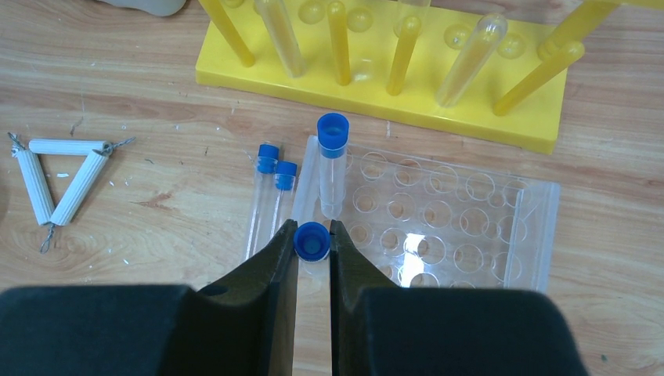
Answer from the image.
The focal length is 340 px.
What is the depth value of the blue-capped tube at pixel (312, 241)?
12.2 cm
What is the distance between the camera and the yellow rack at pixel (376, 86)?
20.9 cm
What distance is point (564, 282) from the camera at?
19.5 cm
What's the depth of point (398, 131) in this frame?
21.8 cm
